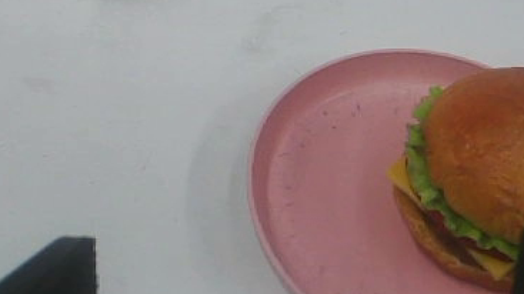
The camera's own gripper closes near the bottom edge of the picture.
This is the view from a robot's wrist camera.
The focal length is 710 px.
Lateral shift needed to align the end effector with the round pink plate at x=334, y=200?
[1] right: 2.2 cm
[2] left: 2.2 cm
1
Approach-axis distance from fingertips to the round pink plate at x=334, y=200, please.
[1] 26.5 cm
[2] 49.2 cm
1
